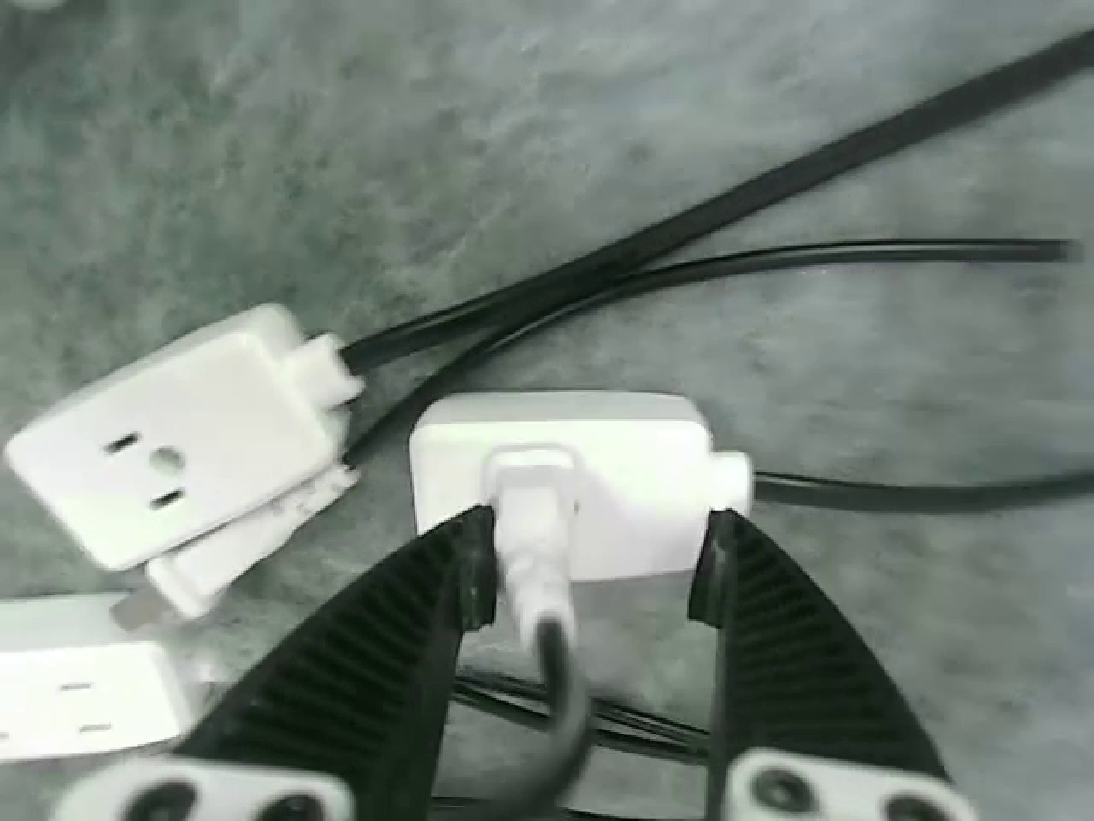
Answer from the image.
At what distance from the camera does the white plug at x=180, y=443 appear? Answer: 126 mm
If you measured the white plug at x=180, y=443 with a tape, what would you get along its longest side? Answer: 56 mm
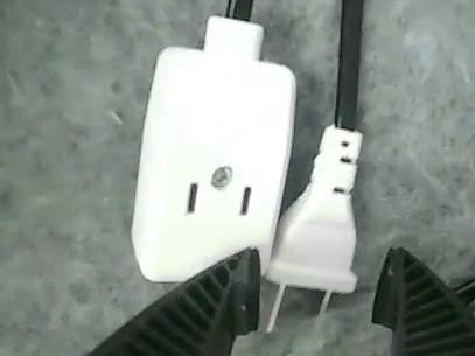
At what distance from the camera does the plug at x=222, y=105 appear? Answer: 108 mm
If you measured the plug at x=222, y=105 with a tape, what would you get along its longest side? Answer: 53 mm
